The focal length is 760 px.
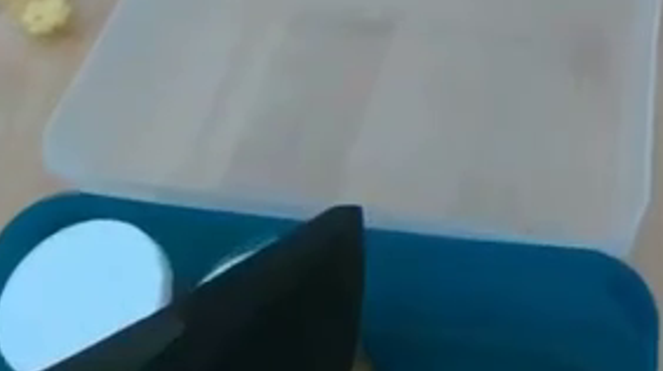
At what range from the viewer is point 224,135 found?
323 mm

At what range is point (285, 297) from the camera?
8.2 centimetres

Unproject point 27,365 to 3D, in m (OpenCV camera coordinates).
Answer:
(-0.074, 0.044, 0.217)

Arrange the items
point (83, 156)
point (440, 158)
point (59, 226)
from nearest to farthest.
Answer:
point (59, 226) < point (83, 156) < point (440, 158)

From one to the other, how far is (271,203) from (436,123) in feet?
0.23

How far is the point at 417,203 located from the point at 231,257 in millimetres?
88

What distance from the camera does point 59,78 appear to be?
1.183 ft

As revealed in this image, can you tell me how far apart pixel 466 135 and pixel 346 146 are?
0.05 meters

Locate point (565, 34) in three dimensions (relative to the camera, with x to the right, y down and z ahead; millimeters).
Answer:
(98, -64, 307)

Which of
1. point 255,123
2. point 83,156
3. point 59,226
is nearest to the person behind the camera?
point 59,226

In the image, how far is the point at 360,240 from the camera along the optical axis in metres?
0.11

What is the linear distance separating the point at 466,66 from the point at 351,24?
57 millimetres

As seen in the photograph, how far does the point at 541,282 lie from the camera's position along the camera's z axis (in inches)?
8.50

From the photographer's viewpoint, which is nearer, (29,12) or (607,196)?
(607,196)

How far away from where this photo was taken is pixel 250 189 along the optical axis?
12.16 inches

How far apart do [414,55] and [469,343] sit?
0.414 feet

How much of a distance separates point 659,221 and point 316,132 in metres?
0.14

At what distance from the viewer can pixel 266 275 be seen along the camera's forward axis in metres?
0.09

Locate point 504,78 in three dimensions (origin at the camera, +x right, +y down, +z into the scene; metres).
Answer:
(0.070, -0.044, 0.304)

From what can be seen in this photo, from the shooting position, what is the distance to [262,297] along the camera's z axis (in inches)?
3.20

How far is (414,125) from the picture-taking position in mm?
304

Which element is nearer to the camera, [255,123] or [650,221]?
[650,221]
